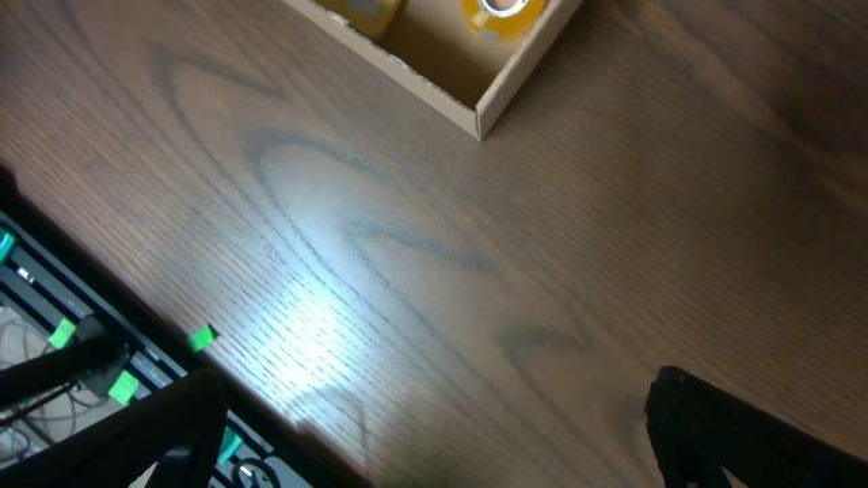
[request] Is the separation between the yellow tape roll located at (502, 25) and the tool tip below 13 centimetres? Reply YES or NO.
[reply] NO
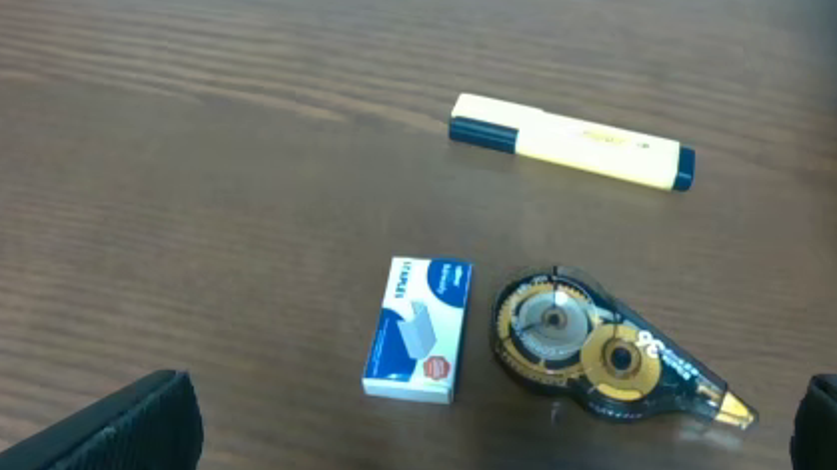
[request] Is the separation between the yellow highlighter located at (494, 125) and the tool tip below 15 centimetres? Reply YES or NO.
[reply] NO
